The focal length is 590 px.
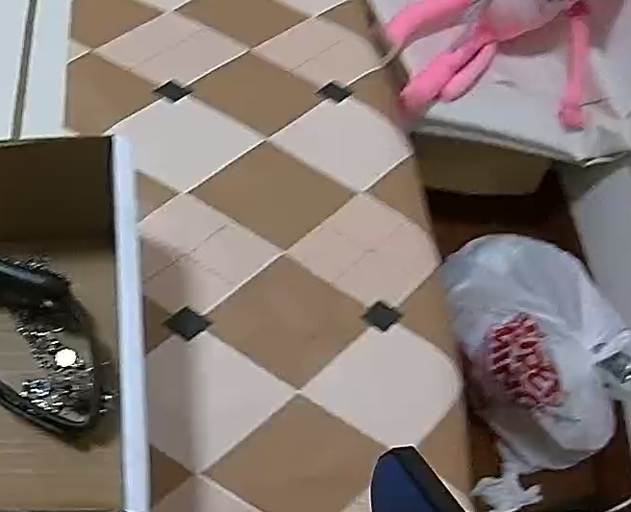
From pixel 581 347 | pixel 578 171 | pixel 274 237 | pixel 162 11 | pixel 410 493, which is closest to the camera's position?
pixel 410 493

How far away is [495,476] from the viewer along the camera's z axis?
2.274 feet

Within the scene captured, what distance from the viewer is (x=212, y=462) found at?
212mm

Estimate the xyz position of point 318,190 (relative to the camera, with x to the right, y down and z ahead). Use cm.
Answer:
(0.2, -3.0, 27.4)

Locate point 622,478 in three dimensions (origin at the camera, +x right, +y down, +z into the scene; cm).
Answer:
(43.3, 27.6, 68.0)

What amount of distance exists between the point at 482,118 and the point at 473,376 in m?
0.291

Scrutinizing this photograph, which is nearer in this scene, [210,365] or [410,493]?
[410,493]

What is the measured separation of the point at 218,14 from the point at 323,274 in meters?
0.160

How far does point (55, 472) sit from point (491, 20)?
72.2cm

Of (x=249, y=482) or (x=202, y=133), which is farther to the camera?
(x=202, y=133)

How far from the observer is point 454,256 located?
74.8cm

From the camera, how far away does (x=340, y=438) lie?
9.00 inches

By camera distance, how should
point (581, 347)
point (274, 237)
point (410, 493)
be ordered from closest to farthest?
point (410, 493) → point (274, 237) → point (581, 347)

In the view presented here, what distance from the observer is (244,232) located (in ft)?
0.838

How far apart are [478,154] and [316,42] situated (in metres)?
0.445

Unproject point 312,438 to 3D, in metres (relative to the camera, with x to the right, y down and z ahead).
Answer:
(0.001, 0.071, 0.226)

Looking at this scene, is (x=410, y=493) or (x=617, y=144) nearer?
(x=410, y=493)

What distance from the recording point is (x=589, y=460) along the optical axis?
73.1cm

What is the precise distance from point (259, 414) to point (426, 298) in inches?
3.65

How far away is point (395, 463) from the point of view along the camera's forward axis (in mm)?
104

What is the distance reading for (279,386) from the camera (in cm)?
23.1

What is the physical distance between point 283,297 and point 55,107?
142 mm

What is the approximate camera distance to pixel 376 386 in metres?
0.241
